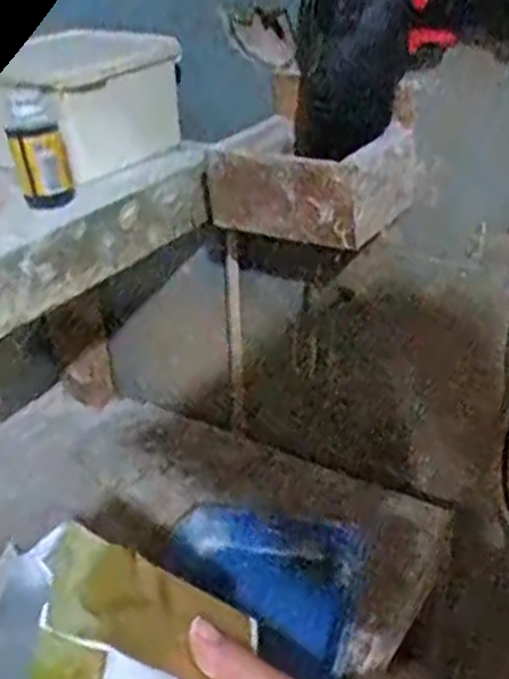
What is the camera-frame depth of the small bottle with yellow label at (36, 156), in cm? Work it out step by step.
Opposite edges: (23, 88), (52, 208)
Real span across the view ~ 9.0 cm
Span in pixels = sqrt((52 - 23)**2 + (208 - 88)**2) = 123 px
Focal length ~ 810 px
Distance from the camera = focal length * real span / span in pixels = 810 * 9.0 / 123 = 59.3 cm
